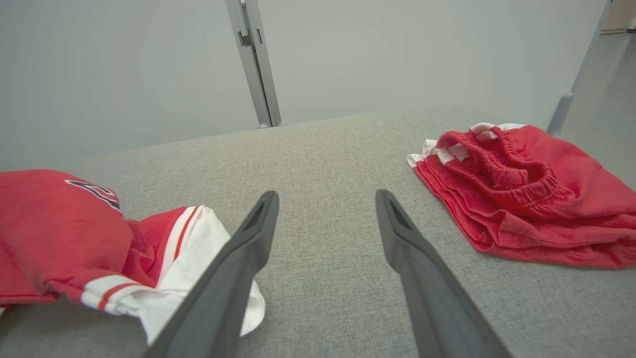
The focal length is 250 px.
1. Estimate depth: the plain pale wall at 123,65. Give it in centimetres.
66.3 centimetres
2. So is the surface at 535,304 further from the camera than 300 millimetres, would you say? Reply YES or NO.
NO
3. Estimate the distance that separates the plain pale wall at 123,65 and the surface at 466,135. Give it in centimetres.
85.0 centimetres
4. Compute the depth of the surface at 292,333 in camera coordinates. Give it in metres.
0.162 metres
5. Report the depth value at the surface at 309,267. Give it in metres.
0.197 metres
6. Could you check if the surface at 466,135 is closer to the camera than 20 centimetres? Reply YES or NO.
NO
